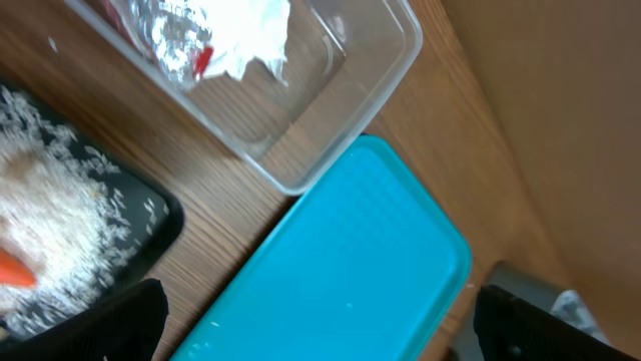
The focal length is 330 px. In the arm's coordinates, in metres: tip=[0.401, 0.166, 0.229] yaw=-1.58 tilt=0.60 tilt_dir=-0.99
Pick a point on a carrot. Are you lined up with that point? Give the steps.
Carrot: pixel (16, 276)
Spot straight below the gripper: (193, 186)
Error right in the image ≈ -0.124 m
Error up in the image ≈ -0.053 m
Image right, in the arm's axes = (cos(yaw), sin(yaw)) = (cos(-1.58), sin(-1.58)) = (-0.009, -1.000)
Image up, in the arm's axes = (-sin(yaw), cos(yaw)) = (1.000, -0.009)
Move = error right × image right + error up × image up = -0.124 × (-0.009, -1.000) + (-0.053) × (1.000, -0.009) = (-0.052, 0.124) m
Goal = tip + move = (0.401, 0.166) + (-0.052, 0.124) = (0.349, 0.290) m
Distance to move = √((-0.052)² + 0.124²) = 0.134 m
Lined up (within 0.02 m)? 0.134 ≥ 0.02, so no
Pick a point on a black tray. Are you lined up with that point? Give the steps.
Black tray: pixel (152, 236)
Spot straight below the gripper: (193, 186)
Error right in the image ≈ -0.036 m
Error up in the image ≈ -0.041 m
Image right, in the arm's axes = (cos(yaw), sin(yaw)) = (cos(-1.58), sin(-1.58)) = (-0.009, -1.000)
Image up, in the arm's axes = (-sin(yaw), cos(yaw)) = (1.000, -0.009)
Move = error right × image right + error up × image up = -0.036 × (-0.009, -1.000) + (-0.041) × (1.000, -0.009) = (-0.041, 0.036) m
Goal = tip + move = (0.401, 0.166) + (-0.041, 0.036) = (0.360, 0.202) m
Distance to move = √((-0.041)² + 0.036²) = 0.055 m
Lined up (within 0.02 m)? 0.055 ≥ 0.02, so no
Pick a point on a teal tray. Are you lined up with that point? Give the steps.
Teal tray: pixel (342, 292)
Spot straight below the gripper: (193, 186)
Error right in the image ≈ 0.165 m
Error up in the image ≈ -0.140 m
Image right, in the arm's axes = (cos(yaw), sin(yaw)) = (cos(-1.58), sin(-1.58)) = (-0.009, -1.000)
Image up, in the arm's axes = (-sin(yaw), cos(yaw)) = (1.000, -0.009)
Move = error right × image right + error up × image up = 0.165 × (-0.009, -1.000) + (-0.140) × (1.000, -0.009) = (-0.141, -0.164) m
Goal = tip + move = (0.401, 0.166) + (-0.141, -0.164) = (0.260, 0.002) m
Distance to move = √((-0.141)² + (-0.164)²) = 0.216 m
Lined up (within 0.02 m)? 0.216 ≥ 0.02, so no
